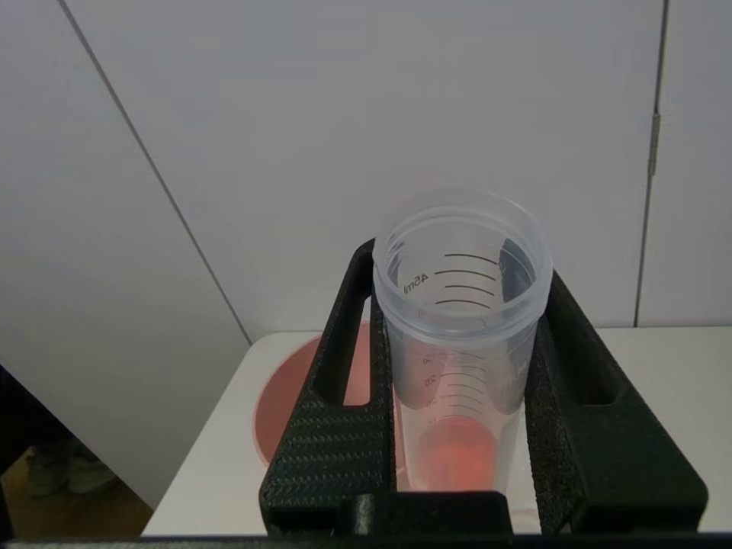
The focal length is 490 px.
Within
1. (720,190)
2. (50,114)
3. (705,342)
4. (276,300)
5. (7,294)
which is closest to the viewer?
(720,190)

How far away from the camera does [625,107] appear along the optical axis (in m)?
0.32

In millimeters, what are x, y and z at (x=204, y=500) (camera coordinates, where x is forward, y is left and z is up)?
(416, 131, -185)

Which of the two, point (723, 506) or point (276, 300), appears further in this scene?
point (276, 300)

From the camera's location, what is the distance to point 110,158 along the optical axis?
446 mm

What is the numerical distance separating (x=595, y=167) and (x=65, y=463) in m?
1.56

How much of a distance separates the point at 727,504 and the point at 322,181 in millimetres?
368

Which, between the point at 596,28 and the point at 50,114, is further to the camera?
the point at 50,114

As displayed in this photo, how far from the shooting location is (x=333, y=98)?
36.3 cm

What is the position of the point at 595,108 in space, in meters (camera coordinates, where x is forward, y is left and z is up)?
(0.321, -0.156, 0.113)

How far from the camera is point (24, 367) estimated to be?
2.374 feet

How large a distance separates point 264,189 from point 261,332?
18.8 cm

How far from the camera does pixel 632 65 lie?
0.30 m

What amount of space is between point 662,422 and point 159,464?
30.13 inches

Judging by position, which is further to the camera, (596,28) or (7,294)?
(7,294)

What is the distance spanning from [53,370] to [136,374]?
5.36 inches

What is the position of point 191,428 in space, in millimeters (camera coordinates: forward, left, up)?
(731, 249, -221)

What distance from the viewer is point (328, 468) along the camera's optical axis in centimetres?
6.9

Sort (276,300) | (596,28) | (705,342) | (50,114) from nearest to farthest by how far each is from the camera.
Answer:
1. (596,28)
2. (705,342)
3. (50,114)
4. (276,300)

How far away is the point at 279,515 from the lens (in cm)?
6.6

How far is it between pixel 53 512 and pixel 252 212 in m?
1.33

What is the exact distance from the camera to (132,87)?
0.40m

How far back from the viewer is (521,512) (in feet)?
1.03
